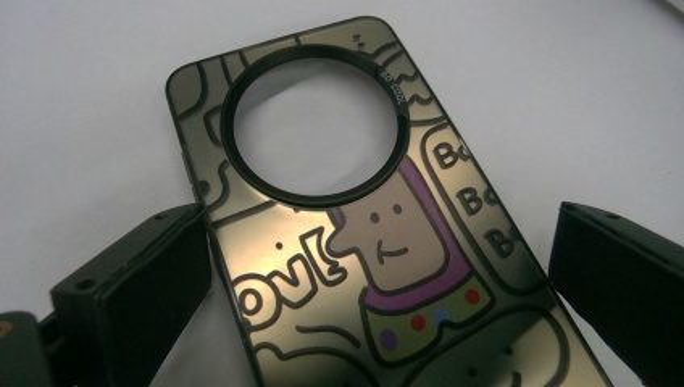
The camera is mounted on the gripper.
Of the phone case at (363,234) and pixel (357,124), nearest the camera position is the phone case at (363,234).
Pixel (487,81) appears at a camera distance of 5.1 in.
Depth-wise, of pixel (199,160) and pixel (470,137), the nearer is pixel (199,160).
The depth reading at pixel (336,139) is 4.6 in.
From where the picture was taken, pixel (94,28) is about 5.0 in away.
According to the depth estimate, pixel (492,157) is 4.7 in from the camera.
